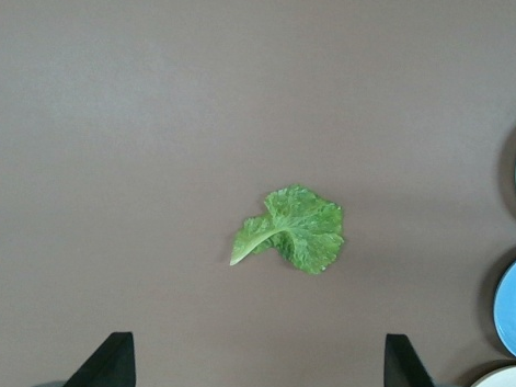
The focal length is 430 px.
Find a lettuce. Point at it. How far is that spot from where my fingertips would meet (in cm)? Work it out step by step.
Where the fingertips would meet: at (259, 358), depth: about 16.4 cm
Lettuce: at (300, 225), depth: about 60.6 cm
Forward = object depth - fingertip depth = 60.6 - 16.4 = 44.2 cm
Right of the fingertips: about 3.1 cm
Down from the fingertips: about -2.3 cm
Total distance = sqrt(forward^2 + right^2 + down^2) = sqrt(44.2^2 + 3.1^2 + (-2.3)^2) = 44.4 cm
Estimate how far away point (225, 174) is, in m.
0.61
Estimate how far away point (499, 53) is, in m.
0.61
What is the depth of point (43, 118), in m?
0.58
